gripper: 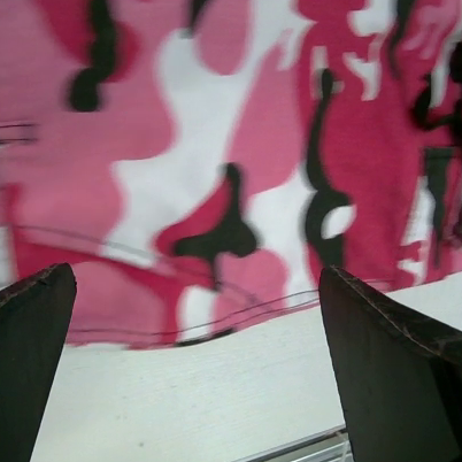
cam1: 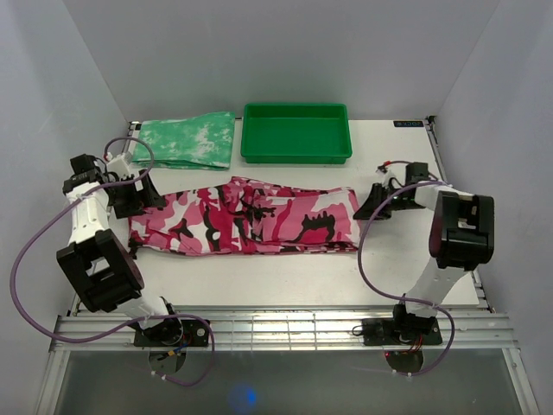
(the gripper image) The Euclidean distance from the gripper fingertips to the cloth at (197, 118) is 138 millimeters.
